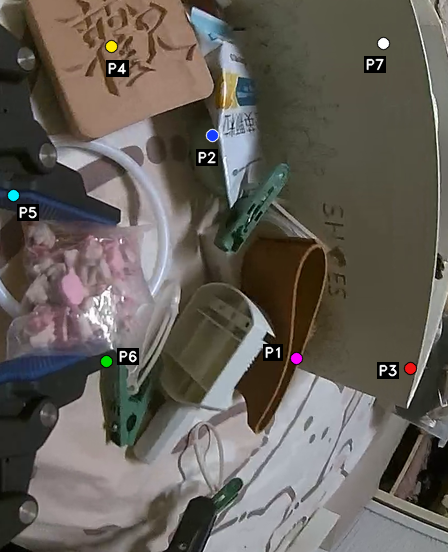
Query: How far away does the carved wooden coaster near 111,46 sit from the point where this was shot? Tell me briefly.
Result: 0.097 m from the camera.
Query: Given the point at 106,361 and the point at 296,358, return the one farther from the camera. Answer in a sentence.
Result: The point at 296,358 is further away.
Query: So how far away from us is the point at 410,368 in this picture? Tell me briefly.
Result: Roughly 0.197 m.
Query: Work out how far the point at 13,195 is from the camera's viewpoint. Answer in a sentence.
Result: The point at 13,195 sits about 0.065 m away.
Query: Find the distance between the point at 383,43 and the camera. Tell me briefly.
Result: Maybe 0.118 m.
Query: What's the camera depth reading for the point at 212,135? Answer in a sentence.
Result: It's about 0.155 m away.
